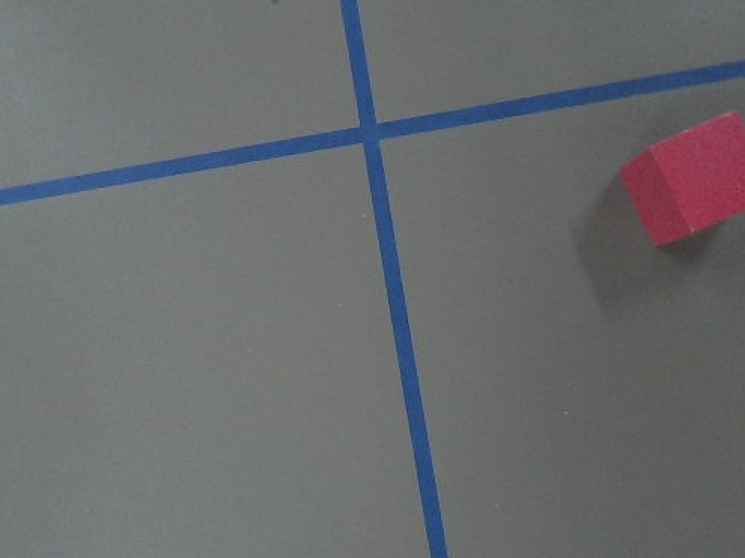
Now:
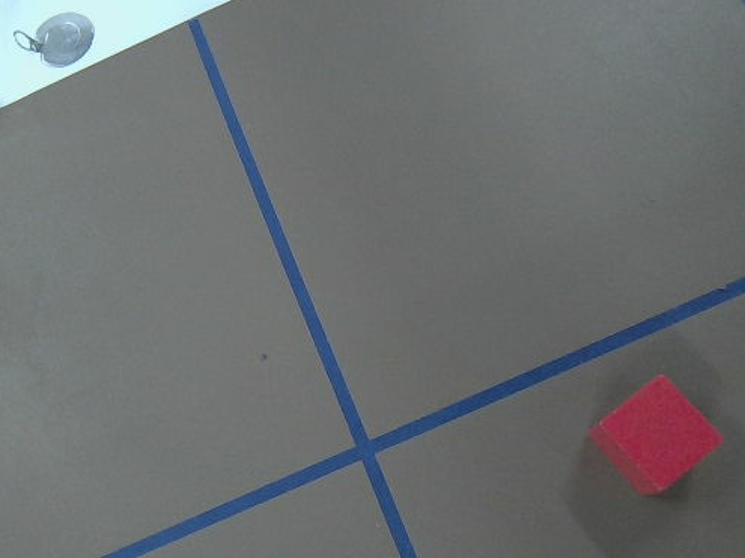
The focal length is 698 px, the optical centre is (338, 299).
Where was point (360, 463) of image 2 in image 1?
[360, 146]
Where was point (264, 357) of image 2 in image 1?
[276, 0]
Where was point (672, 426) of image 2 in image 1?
[727, 167]
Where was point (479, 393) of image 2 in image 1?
[514, 100]
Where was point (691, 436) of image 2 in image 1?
[744, 183]
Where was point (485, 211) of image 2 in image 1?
out of view
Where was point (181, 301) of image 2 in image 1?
out of view
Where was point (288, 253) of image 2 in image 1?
out of view
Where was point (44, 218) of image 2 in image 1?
out of view
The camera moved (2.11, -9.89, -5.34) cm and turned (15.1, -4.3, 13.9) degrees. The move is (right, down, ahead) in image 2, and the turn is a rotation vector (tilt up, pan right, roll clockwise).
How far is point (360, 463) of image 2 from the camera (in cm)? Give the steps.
Match in image 1: (360, 146)
Lens distortion: small
With the camera's turn undone = (360, 146) rotated by (-15.1, 4.3, -13.9) degrees = (397, 323)
Parallax in y = 323 - 463 = -140 px
Pixels from centre = 323 - 299 = 24 px
Depth = (focal length · move down - pixels from centre · move ahead) / parallax = (698 · (-9.89) - 24 · (-5.34)) / (-140) = (-6903.22 - (-128.16)) / (-140) = -6775.06 / (-140) = 48.4 cm
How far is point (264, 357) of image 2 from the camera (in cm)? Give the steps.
Match in image 1: (276, 0)
Lens distortion: small
With the camera's turn undone = (276, 0) rotated by (-15.1, 4.3, -13.9) degrees = (287, 215)
Parallax in y = 215 - 357 = -142 px
Pixels from centre = 215 - 299 = -84 px
Depth = (focal length · move down - pixels from centre · move ahead) / parallax = (698 · (-9.89) - (-84) · (-5.34)) / (-142) = (-6903.22 - 448.56) / (-142) = -7351.78 / (-142) = 51.8 cm
